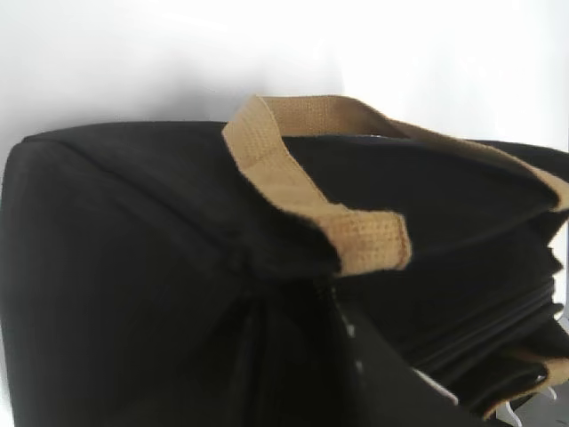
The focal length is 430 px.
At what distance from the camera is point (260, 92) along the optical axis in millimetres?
302

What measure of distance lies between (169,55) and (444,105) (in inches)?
10.36

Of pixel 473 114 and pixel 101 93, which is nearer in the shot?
pixel 101 93

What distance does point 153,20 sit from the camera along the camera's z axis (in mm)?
260

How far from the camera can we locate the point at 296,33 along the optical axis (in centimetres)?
31.5

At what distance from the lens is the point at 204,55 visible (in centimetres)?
27.9

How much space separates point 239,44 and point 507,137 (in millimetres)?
332

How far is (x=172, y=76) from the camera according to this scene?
269 mm

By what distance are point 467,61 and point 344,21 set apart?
15.6 centimetres

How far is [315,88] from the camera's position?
32.8cm

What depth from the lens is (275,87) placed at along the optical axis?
0.31 metres

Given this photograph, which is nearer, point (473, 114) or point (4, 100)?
point (4, 100)

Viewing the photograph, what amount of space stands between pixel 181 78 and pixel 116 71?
0.04 metres

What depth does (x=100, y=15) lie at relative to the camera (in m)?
0.24

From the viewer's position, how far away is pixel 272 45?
30.5 centimetres

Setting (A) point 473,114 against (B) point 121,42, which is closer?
(B) point 121,42

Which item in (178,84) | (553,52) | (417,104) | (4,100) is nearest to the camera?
(4,100)

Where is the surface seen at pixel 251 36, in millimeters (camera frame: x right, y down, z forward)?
(-24, -111, 295)

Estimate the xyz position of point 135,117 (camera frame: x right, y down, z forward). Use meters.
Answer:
(-0.090, -0.049, 0.259)

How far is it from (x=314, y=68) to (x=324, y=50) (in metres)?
0.02

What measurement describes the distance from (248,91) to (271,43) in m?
0.04

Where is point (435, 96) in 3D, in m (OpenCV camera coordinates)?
(0.136, -0.096, 0.403)

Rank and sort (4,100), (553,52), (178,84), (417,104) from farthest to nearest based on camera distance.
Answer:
(553,52)
(417,104)
(178,84)
(4,100)
